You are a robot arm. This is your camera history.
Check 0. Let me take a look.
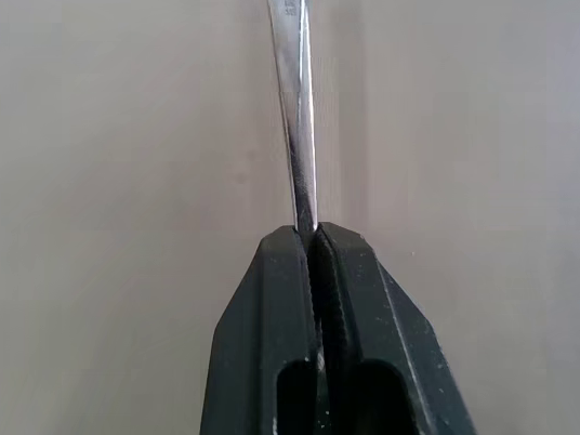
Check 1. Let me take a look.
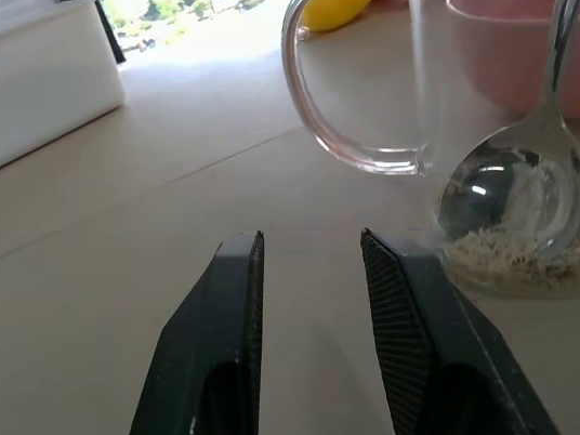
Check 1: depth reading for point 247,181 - 24 centimeters
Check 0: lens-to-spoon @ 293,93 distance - 11 centimeters
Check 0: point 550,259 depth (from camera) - 10 centimeters
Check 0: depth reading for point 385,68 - 12 centimeters
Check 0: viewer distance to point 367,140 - 11 centimeters
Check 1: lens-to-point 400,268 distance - 8 centimeters
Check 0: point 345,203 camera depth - 11 centimeters
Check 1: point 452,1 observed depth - 21 centimeters
